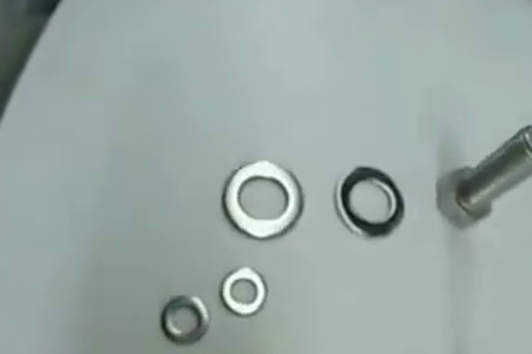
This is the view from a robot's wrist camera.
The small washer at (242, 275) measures 1.9 cm across.
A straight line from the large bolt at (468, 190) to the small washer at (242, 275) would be 11.5 cm long.
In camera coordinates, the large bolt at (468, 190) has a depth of 14.7 cm.
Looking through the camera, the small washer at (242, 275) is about 15.2 cm away.
